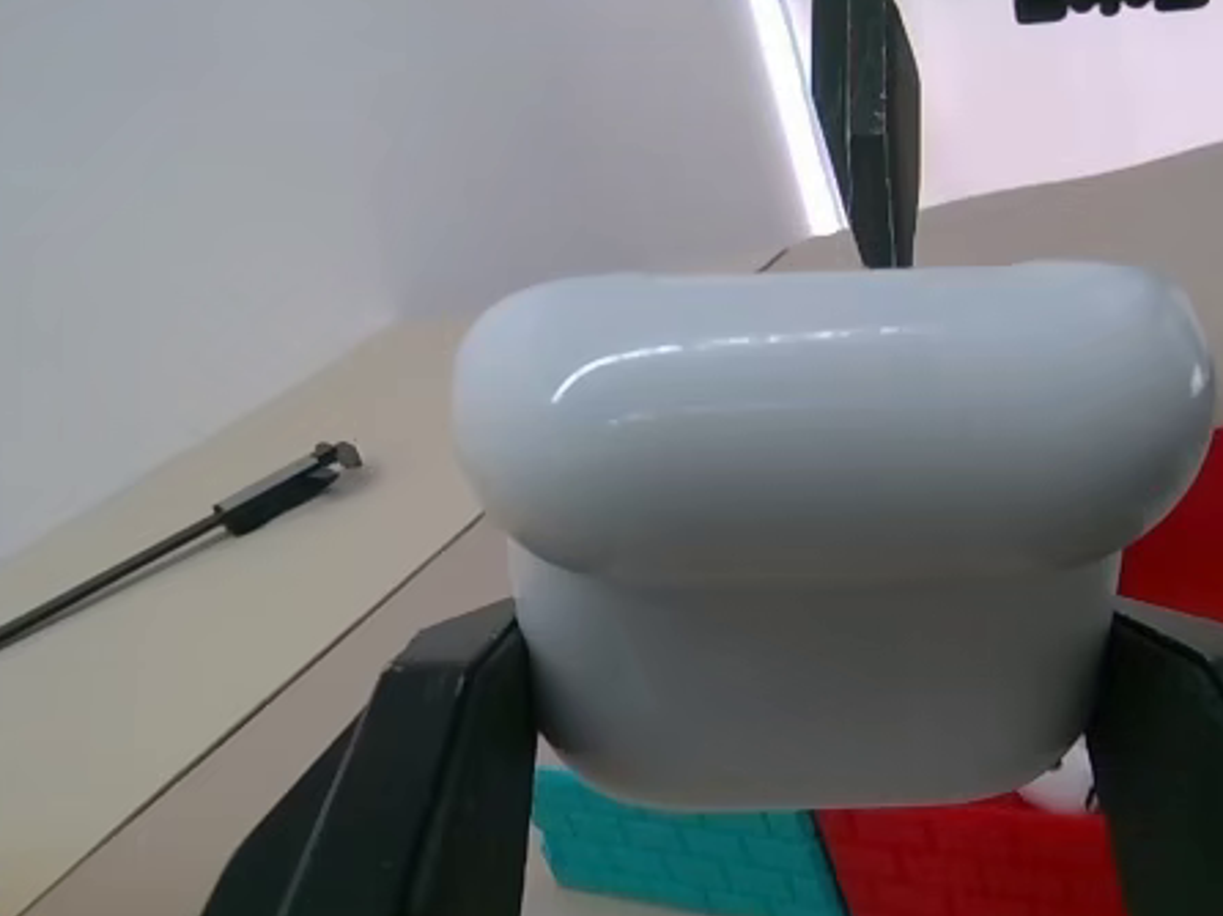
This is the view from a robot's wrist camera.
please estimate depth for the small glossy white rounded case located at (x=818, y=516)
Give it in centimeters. 7.3 centimeters.
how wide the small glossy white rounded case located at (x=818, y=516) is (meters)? 0.045 meters or so.
